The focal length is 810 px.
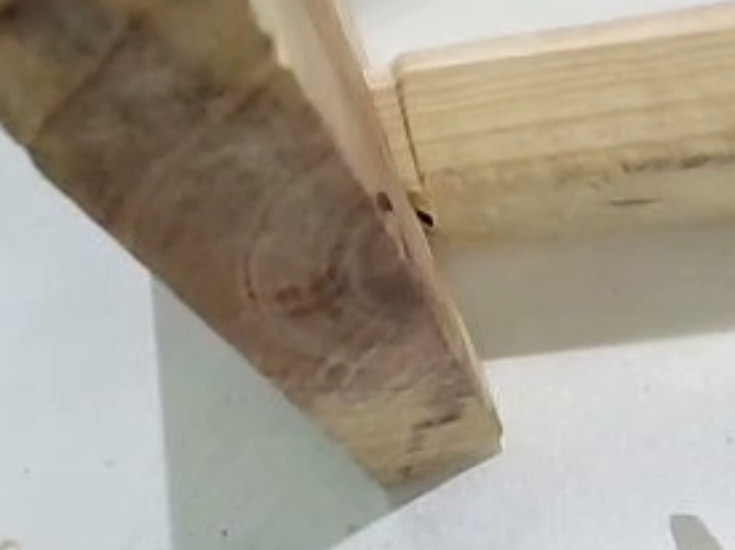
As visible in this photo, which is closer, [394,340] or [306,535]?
[394,340]

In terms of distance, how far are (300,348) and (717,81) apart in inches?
3.36

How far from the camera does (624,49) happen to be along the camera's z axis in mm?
139

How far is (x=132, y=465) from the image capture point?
0.151m

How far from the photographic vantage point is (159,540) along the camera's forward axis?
143 millimetres

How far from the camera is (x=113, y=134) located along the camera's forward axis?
7.2 centimetres

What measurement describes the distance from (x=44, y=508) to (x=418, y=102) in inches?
4.00

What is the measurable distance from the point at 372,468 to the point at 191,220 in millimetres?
64

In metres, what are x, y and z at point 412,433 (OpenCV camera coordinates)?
(0.007, 0.024, 0.125)

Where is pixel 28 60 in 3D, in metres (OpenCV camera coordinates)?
(-0.027, -0.017, 0.064)

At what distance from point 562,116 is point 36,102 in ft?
0.303

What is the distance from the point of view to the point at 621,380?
5.37 inches

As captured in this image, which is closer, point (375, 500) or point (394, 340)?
point (394, 340)

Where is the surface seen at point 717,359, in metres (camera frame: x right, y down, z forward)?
(0.058, 0.014, 0.134)

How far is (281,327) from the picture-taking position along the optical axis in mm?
90

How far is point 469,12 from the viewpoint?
20.1 cm

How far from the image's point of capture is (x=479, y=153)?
0.137 m

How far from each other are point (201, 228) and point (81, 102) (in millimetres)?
19

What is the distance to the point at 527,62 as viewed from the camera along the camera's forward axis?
143mm

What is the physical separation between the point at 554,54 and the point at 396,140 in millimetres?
32
